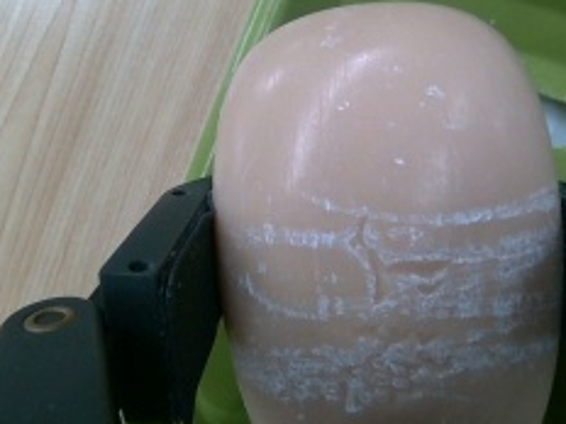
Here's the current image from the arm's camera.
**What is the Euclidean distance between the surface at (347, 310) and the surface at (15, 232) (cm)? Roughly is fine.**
12 centimetres.

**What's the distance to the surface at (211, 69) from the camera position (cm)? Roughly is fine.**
14 centimetres.

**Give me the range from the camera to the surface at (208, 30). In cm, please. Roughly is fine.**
14 centimetres.

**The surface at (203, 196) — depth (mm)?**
87 millimetres.

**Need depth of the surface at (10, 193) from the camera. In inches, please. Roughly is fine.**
6 inches.

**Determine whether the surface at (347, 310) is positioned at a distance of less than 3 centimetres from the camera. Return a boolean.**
False

